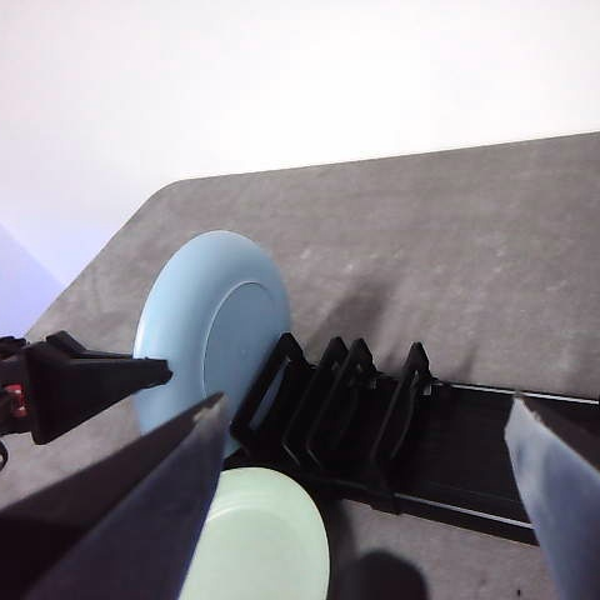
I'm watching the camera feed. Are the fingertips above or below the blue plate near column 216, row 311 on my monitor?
below
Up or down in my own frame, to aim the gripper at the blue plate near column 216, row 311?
down
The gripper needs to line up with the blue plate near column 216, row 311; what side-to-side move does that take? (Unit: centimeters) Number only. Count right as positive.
-11.0
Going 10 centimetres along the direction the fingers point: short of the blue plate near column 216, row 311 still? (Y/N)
Y
